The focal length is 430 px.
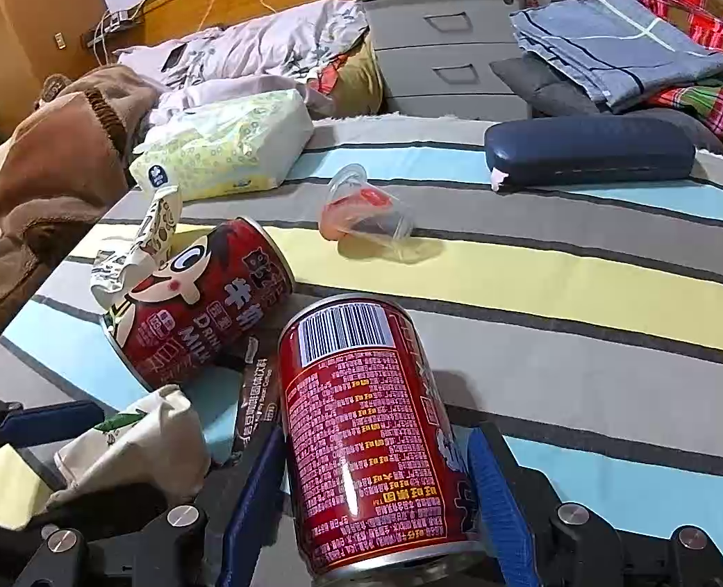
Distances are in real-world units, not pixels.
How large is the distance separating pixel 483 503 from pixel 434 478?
0.015m

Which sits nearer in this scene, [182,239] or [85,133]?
[182,239]

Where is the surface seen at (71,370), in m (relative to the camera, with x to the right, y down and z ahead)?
(-0.182, 0.044, 0.219)

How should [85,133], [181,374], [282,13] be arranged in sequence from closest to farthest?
[181,374] → [85,133] → [282,13]

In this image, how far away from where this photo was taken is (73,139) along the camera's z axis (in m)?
0.528

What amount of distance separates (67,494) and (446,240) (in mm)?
204

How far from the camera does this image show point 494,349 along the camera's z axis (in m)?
0.165

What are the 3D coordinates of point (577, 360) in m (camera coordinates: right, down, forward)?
(0.085, 0.025, 0.151)

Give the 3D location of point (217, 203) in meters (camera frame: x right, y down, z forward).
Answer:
(-0.111, -0.071, 0.313)

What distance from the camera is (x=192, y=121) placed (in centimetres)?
29.6

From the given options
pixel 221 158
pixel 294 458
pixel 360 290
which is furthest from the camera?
pixel 221 158

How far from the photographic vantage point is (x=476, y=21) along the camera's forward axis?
813 mm

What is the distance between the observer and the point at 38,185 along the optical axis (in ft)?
1.755

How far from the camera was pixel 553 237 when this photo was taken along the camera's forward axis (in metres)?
0.203

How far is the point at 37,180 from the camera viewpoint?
53.2 cm

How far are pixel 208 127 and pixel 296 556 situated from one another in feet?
0.936

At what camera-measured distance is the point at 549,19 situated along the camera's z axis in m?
0.562

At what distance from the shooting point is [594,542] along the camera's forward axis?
0.061 metres

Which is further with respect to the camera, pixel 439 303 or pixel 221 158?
pixel 221 158

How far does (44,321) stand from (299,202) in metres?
0.223

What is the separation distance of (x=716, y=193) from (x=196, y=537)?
12.38 inches

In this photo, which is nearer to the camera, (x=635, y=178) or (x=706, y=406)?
(x=706, y=406)

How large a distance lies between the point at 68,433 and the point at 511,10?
3.416ft
